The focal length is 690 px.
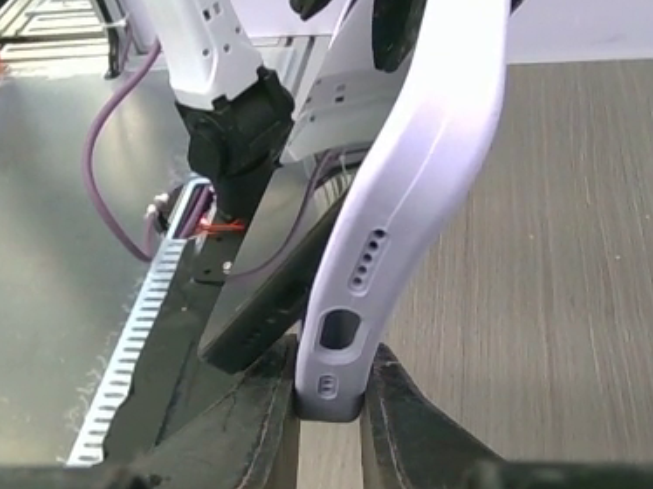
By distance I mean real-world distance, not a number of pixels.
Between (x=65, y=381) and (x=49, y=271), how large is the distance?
0.457ft

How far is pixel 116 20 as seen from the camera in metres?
0.891

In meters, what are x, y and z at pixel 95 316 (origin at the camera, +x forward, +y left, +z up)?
(0.613, 0.206, -0.065)

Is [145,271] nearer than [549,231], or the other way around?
[549,231]

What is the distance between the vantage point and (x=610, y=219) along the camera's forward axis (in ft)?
1.932

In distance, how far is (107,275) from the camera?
648mm

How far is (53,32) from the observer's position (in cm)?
101.9

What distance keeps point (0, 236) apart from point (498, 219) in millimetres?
501

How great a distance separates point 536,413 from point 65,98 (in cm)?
69.4

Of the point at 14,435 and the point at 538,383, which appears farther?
the point at 14,435

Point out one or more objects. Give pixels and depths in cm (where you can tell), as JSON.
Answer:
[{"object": "case", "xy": [435, 142], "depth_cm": 8.5}, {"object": "phone", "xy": [257, 304]}]

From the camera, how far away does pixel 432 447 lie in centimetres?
8.4

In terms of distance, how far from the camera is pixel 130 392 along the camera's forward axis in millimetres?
548

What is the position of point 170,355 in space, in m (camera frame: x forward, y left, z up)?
(0.566, 0.129, -0.092)

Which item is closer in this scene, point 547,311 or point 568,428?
point 568,428

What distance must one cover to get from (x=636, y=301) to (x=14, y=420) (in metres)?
0.505

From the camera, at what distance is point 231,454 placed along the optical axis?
0.270ft

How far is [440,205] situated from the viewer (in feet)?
0.294
